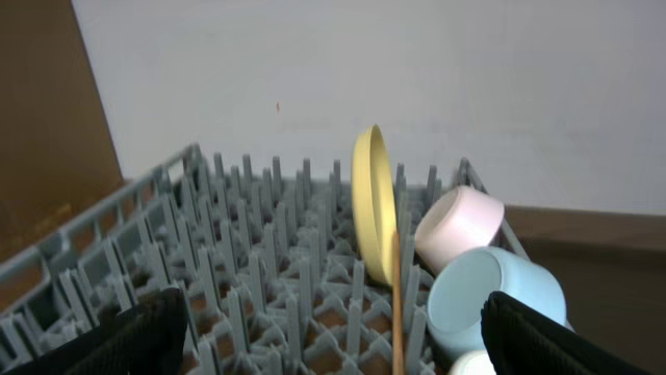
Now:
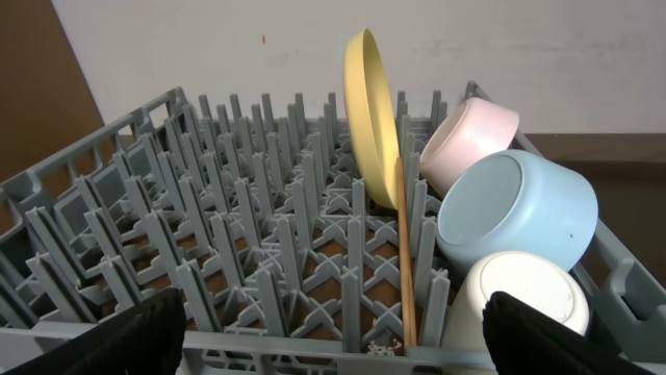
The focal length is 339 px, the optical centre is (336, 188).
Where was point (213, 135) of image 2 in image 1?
[225, 191]
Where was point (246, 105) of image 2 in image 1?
[257, 167]
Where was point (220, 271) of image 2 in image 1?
[227, 335]
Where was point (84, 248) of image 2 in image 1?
[99, 301]
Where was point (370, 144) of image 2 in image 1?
[372, 233]
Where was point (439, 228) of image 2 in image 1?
[429, 314]
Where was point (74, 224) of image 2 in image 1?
[92, 277]
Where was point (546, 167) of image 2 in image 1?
[522, 267]
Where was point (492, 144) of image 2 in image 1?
[480, 233]
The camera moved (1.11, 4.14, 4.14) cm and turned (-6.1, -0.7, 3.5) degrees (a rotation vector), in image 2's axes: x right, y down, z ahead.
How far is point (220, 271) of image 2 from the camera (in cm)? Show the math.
In image 1: (227, 335)
Lens distortion: small
Corrected for the turn = (227, 335) rotated by (6.1, 0.7, -3.5) degrees = (243, 299)
Disparity in y = 299 - 271 = 28 px
Pixels from centre = 299 - 188 = 111 px
Depth = (focal length * move down - pixels from centre * move ahead) / disparity = (339 * 4.14 - 111 * 4.14) / 28 = (1403.46 - 459.54) / 28 = 943.92 / 28 = 33.7 cm
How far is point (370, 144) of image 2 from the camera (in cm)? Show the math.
In image 1: (372, 233)
Lens distortion: small
Corrected for the turn = (372, 233) rotated by (6.1, 0.7, -3.5) degrees = (377, 194)
Disparity in y = 194 - 144 = 50 px
Pixels from centre = 194 - 188 = 6 px
Depth = (focal length * move down - pixels from centre * move ahead) / disparity = (339 * 4.14 - 6 * 4.14) / 50 = (1403.46 - 24.84) / 50 = 1378.62 / 50 = 27.6 cm
